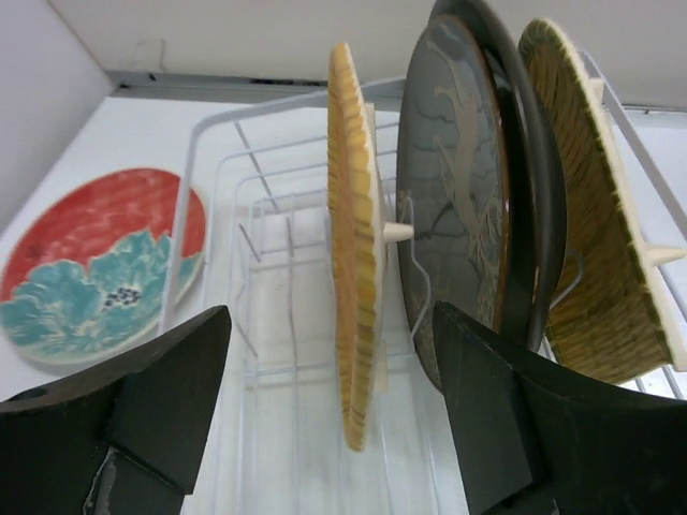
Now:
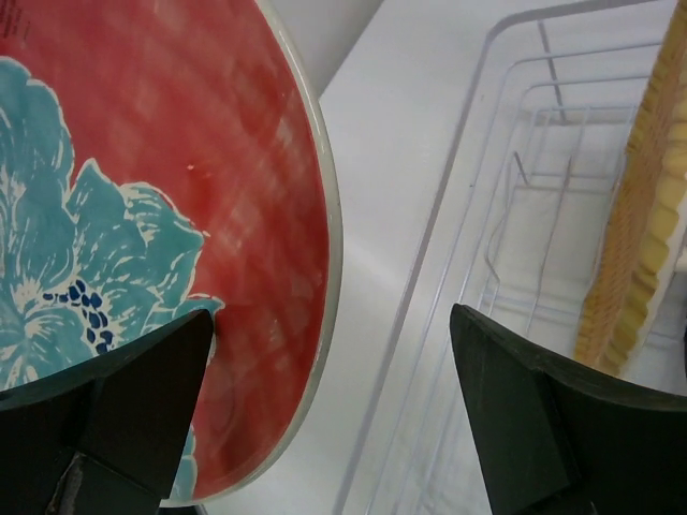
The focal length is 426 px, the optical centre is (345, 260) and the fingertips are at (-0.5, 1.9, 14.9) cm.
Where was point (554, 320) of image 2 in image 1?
[315, 380]
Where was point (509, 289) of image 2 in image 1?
[270, 365]
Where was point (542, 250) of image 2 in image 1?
[288, 320]
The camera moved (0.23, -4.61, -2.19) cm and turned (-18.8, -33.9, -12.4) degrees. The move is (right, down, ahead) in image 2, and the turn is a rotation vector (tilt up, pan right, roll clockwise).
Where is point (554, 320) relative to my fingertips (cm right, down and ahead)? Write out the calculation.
Match in image 1: (315, 380)
Lens distortion: small
Without the rotation = (315, 380) rotated by (18.8, 33.9, 12.4) degrees = (572, 260)
Shift in y = 260 − 320 = -60 px
Pixels from centre = 260 − 260 = 0 px
Depth = (focal length × move down − pixels from centre × move ahead) ÷ shift = (426 × (-4.61) − 0 × (-2.19)) ÷ (-60) = (-1963.86 − 0) ÷ (-60) = -1963.86 ÷ (-60) = 32.7 cm
Right of the camera ≈ 16.2 cm
Down from the camera ≈ 4.6 cm
Offset = (right, down, depth) − fingertips = (16.2, 4.6, 32.7) − (-0.5, 1.9, 14.9) = (16.7, 2.7, 17.8) cm
Would the fingertips close on that exact spot? no
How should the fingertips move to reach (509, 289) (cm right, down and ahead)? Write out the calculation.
Match in image 1: (270, 365)
Lens distortion: small
Without the rotation = (270, 365) rotated by (18.8, 33.9, 12.4) degrees = (526, 232)
Shift in y = 232 − 289 = -57 px
Pixels from centre = 232 − 260 = -28 px
Depth = (focal length × move down − pixels from centre × move ahead) ÷ shift = (426 × (-4.61) − (-28) × (-2.19)) ÷ (-57) = (-1963.86 − 61.32) ÷ (-57) = -2025.18 ÷ (-57) = 35.5 cm
Right of the camera = (x − centre x) × depth ÷ focal length = (509 − 345) × 35.5 ÷ 426 = 13.7 cm
Down from the camera = (y − centre y) × depth ÷ focal length = (289 − 260) × 35.5 ÷ 426 = 2.4 cm
Offset = (right, down, depth) − fingertips = (13.7, 2.4, 35.5) − (-0.5, 1.9, 14.9) = (14.2, 0.5, 20.6) cm
Would the fingertips close on that exact spot? no
